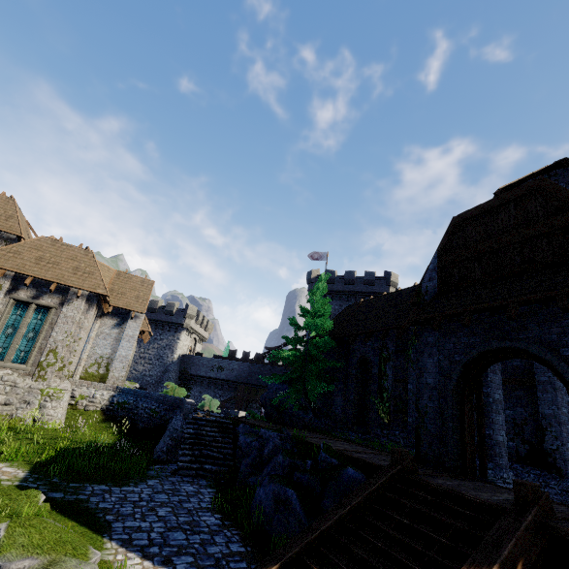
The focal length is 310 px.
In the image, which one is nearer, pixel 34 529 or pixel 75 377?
pixel 34 529

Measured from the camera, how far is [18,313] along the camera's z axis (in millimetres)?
18353

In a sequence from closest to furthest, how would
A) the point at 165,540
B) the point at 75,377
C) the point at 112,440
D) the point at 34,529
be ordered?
the point at 34,529 → the point at 165,540 → the point at 112,440 → the point at 75,377

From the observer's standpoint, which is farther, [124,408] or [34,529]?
[124,408]

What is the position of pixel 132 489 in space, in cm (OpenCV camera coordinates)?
(-482, 652, 990)

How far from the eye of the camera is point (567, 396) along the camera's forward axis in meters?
15.0

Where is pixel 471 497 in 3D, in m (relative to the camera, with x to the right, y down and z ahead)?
(3.84, 4.38, 6.23)

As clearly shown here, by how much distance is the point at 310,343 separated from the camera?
20.0 metres

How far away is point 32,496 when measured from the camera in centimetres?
759

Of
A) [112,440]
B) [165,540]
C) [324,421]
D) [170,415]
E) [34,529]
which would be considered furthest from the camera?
[324,421]

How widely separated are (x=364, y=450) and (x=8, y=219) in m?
26.4

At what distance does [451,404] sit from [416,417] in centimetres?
160

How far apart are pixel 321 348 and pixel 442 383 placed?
28.7ft

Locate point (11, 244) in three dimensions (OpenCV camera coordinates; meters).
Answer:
(-16.67, -2.38, 19.34)

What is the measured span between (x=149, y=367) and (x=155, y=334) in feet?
14.8

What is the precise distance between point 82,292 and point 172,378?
82.2ft

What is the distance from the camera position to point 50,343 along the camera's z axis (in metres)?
18.4

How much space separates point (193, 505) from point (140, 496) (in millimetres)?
1624

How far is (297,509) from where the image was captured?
760 cm

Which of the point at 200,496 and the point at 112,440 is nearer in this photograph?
the point at 200,496

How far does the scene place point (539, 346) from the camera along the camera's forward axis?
810 cm

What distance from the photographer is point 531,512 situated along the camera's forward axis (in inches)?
206

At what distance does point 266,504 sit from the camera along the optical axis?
8.38m
